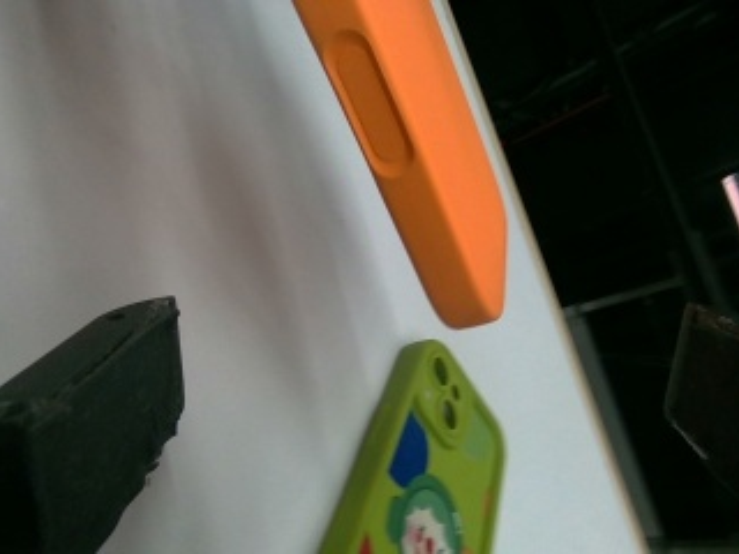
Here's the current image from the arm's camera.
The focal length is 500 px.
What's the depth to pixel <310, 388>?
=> 166 millimeters
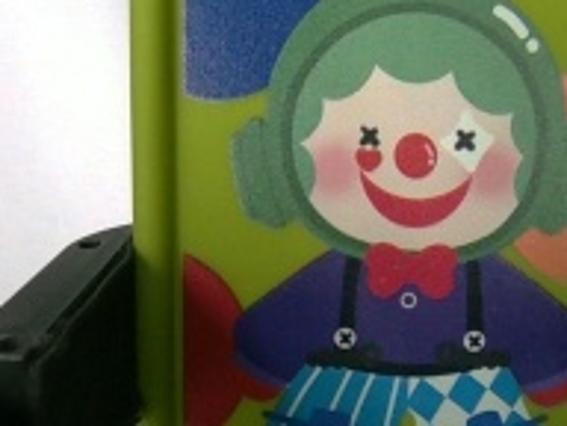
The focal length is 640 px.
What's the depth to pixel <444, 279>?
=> 77 millimeters
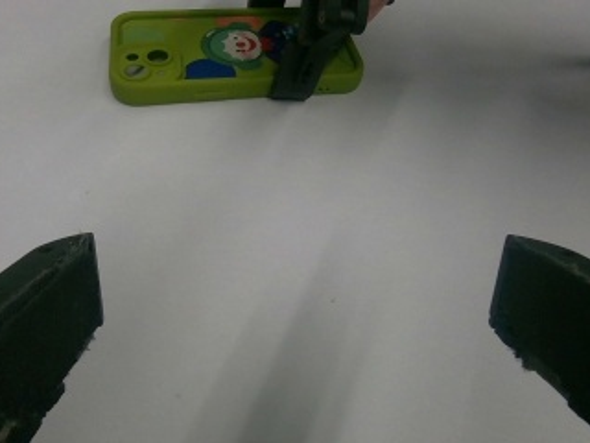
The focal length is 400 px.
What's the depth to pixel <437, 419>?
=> 152 millimeters
